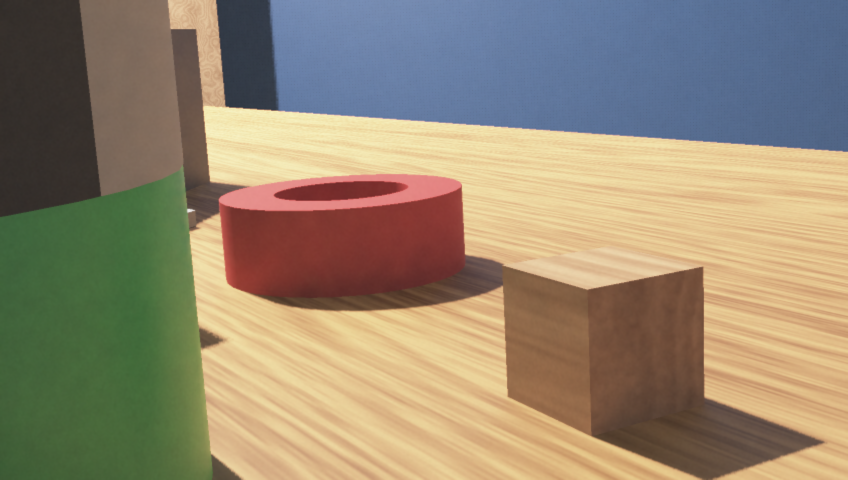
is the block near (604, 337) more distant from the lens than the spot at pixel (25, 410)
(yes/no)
yes

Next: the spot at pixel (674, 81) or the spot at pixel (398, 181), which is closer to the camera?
the spot at pixel (398, 181)

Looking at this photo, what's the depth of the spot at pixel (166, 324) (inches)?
about 4.6 inches

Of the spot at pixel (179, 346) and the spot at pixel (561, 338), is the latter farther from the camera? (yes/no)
yes

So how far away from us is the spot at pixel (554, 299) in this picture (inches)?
about 5.7 inches

